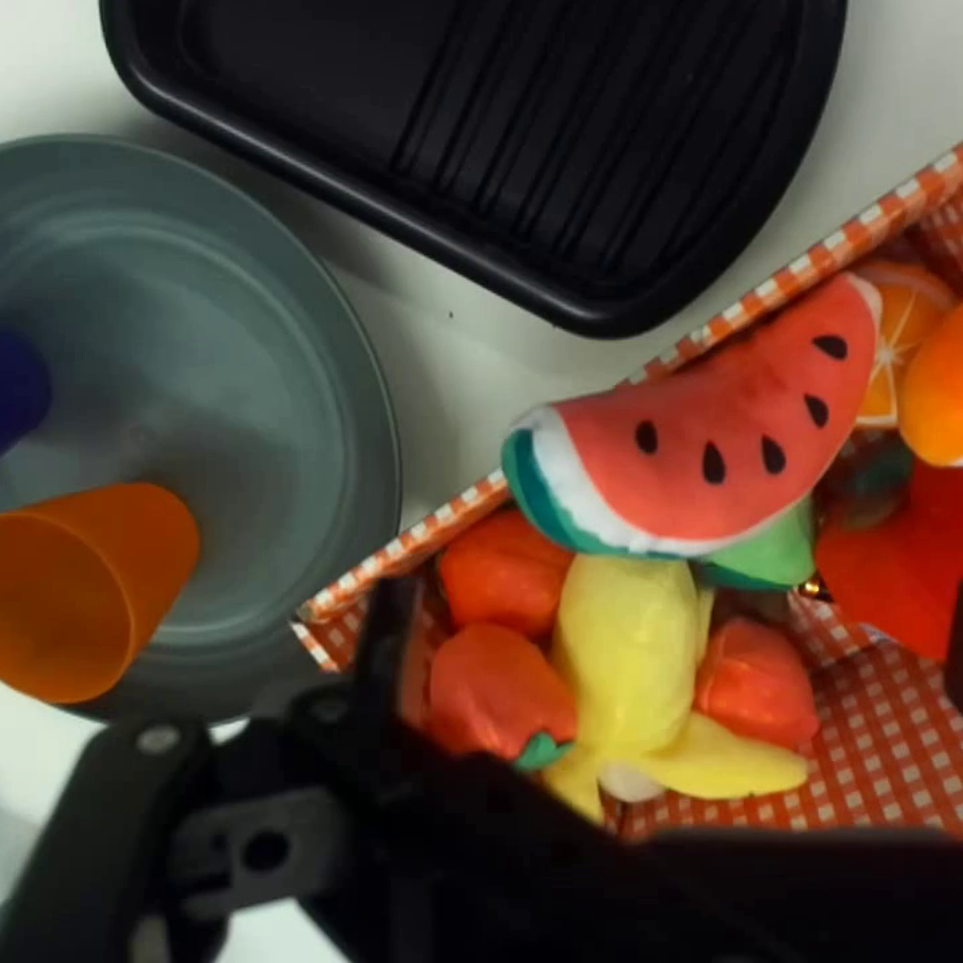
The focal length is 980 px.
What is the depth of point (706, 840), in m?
0.095
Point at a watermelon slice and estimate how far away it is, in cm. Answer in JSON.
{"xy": [701, 435], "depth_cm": 24.6}
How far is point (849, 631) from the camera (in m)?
0.380
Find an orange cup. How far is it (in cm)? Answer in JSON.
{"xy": [79, 590], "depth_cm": 41.6}
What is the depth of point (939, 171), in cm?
24.9
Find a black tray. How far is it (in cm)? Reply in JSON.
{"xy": [487, 149], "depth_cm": 36.9}
